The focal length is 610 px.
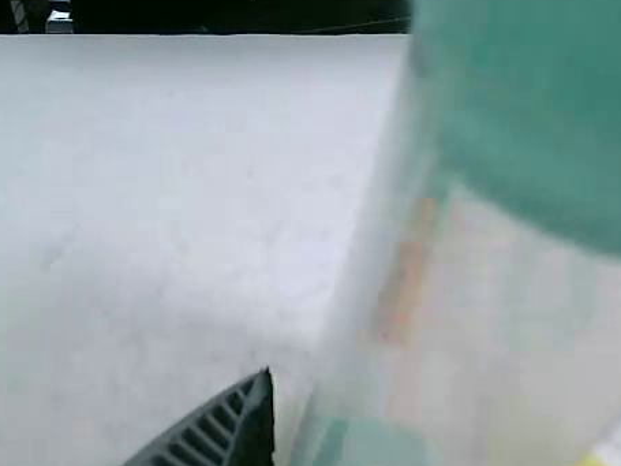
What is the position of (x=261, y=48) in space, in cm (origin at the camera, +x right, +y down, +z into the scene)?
(-3.5, -13.0, 44.4)

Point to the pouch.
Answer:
(516,278)

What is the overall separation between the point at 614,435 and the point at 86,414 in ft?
0.698

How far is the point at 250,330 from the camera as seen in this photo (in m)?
0.269

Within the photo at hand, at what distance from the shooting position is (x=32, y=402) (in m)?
0.235

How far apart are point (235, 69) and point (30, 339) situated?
0.236 m

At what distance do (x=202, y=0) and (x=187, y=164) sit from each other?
290mm

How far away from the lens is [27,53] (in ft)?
1.334

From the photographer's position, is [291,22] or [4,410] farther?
[291,22]

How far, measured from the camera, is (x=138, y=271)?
28.7cm

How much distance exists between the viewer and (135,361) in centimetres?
25.2

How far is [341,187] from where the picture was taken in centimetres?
34.4

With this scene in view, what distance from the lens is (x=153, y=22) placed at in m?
0.592

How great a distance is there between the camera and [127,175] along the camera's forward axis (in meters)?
0.334

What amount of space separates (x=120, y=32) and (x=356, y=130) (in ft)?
1.087

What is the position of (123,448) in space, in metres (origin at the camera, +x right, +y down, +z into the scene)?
(-0.069, 0.079, 0.224)

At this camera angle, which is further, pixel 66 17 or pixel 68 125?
pixel 66 17

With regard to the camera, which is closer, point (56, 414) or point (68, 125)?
point (56, 414)
